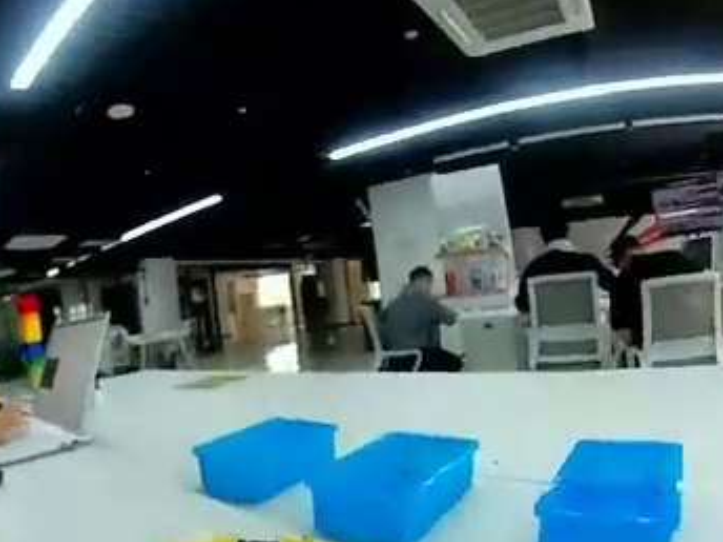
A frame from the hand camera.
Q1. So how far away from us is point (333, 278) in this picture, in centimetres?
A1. Point (333, 278) sits about 498.2 centimetres away.

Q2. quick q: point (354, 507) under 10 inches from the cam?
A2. nope

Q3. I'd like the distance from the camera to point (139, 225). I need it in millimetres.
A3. Roughly 4879 millimetres.

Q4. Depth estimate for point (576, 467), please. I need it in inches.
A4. 15.6 inches, roughly.

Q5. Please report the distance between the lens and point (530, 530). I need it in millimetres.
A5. 338 millimetres, roughly.

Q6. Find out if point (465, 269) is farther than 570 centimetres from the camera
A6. nope

